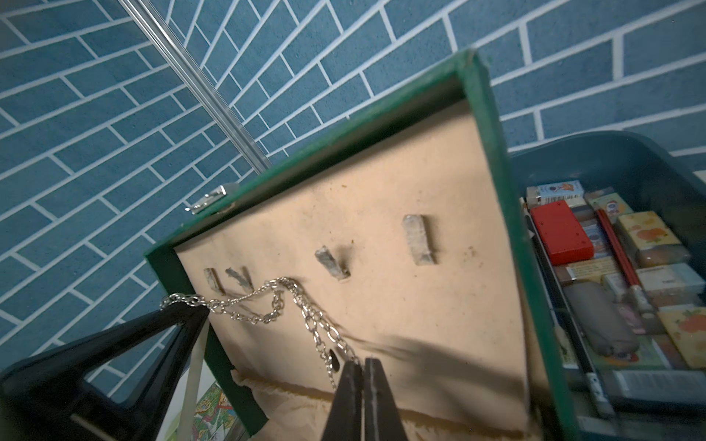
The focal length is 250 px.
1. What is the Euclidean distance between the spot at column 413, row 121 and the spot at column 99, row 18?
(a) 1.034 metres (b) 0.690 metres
b
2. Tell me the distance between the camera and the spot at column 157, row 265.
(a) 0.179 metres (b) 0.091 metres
a
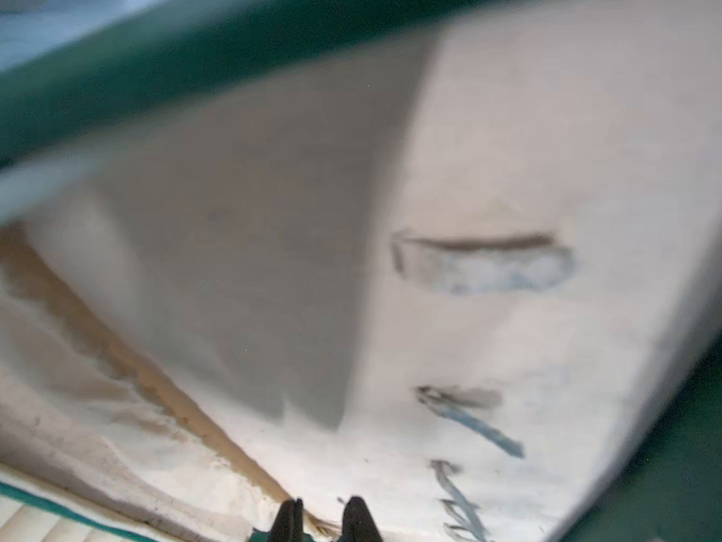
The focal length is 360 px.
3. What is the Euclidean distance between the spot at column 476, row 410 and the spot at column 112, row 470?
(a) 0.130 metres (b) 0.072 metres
a
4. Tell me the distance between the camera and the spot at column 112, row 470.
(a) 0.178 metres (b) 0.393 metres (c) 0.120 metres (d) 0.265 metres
c
